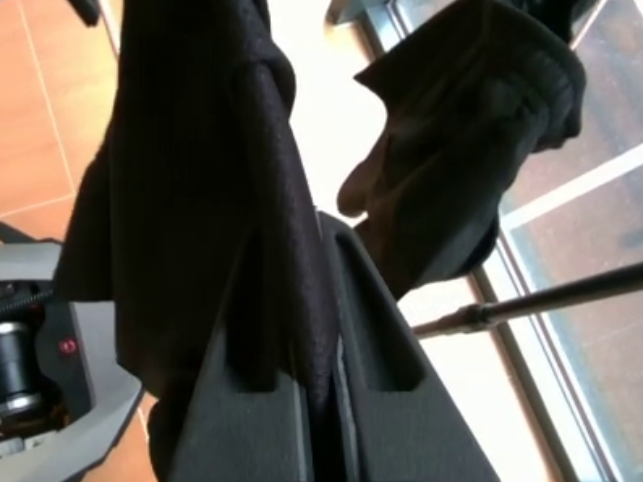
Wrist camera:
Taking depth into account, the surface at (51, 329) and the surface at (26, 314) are 7 centimetres apart.
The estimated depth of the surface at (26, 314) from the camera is 100 centimetres.
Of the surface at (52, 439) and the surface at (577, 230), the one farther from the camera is the surface at (577, 230).
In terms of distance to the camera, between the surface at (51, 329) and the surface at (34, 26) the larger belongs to the surface at (34, 26).
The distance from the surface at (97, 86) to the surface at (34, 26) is 25 centimetres.
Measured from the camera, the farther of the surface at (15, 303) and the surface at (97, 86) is the surface at (97, 86).
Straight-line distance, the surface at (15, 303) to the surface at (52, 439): 28 centimetres.
